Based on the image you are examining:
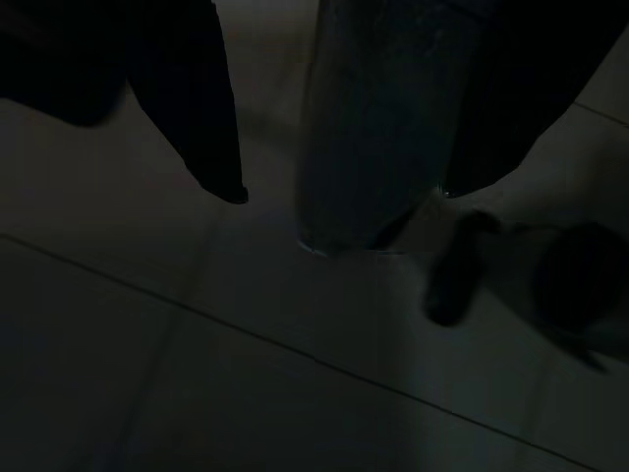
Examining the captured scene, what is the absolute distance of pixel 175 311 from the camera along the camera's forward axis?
1.798 feet

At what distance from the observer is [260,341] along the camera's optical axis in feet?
1.82

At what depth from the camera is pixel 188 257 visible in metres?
0.56

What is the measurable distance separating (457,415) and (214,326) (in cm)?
37.8

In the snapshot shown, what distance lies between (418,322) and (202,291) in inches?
12.47

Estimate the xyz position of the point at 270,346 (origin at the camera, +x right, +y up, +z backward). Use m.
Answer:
(-0.061, -0.153, -0.557)

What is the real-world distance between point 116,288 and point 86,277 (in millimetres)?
44

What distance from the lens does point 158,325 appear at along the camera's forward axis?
0.54m

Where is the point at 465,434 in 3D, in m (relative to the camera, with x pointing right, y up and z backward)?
(0.224, -0.285, -0.562)

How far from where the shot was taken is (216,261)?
55.8 cm

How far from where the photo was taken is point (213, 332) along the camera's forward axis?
0.55 m

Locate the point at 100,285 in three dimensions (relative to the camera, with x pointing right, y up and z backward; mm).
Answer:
(-302, -65, -547)

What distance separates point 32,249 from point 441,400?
629mm

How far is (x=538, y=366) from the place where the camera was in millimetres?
579

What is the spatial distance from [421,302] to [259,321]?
0.782ft

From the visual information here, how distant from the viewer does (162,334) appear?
0.54 m

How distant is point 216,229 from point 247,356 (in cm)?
18.7

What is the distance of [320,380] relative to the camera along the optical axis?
55.4 cm
